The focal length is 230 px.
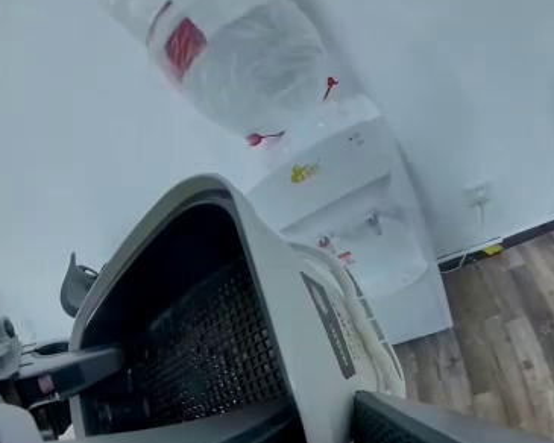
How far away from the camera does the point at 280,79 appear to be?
357mm

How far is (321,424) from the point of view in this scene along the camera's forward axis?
61 mm

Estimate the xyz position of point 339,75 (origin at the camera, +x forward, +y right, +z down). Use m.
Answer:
(0.469, 0.115, -0.321)

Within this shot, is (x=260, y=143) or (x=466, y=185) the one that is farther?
(x=466, y=185)

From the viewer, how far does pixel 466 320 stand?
627mm

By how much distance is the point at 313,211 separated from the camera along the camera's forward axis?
0.430 metres

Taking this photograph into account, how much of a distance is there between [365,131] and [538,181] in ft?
2.578

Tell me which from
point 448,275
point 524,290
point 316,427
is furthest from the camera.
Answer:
point 448,275

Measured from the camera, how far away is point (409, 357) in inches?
27.06

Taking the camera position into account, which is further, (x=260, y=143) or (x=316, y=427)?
(x=260, y=143)

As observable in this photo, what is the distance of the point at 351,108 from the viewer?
0.387m

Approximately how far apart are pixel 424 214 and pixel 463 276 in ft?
1.279

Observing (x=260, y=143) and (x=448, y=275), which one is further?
(x=448, y=275)

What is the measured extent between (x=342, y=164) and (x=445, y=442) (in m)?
0.374

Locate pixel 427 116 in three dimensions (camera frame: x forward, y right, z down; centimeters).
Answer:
(53.8, 38.1, -31.1)

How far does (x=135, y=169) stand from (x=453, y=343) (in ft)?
4.318

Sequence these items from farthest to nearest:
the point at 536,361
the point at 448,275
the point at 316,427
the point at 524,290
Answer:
1. the point at 448,275
2. the point at 524,290
3. the point at 536,361
4. the point at 316,427

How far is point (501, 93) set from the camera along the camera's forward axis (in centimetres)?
42.9

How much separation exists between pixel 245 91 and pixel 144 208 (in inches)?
27.97

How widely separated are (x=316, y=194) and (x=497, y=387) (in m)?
0.846

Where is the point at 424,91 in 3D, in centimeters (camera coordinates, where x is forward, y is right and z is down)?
(50.5, 34.9, -36.0)

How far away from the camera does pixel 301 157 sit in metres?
0.375

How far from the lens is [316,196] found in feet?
1.344
